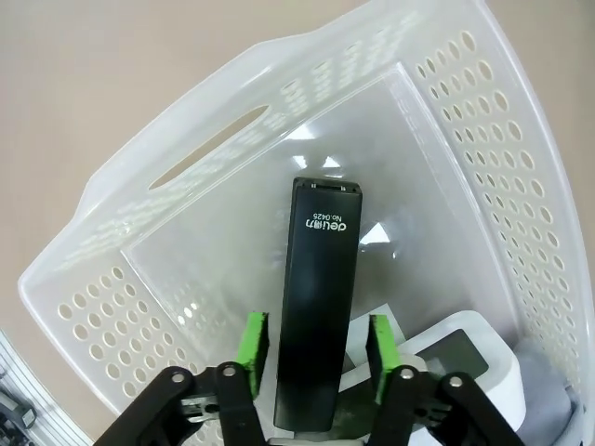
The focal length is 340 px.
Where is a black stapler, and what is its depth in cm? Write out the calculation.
Location: (315, 296)
Edge pixels: (283, 302), (351, 308)
Span in the image = sqrt((351 - 283)**2 + (308 - 302)**2) = 68 px
Actual span ~ 3.0 cm
Distance = focal length * actual span / span in the image = 340 * 3.0 / 68 = 15.0 cm
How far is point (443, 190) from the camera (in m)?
0.167
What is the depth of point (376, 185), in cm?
16.9
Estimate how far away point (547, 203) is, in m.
0.105
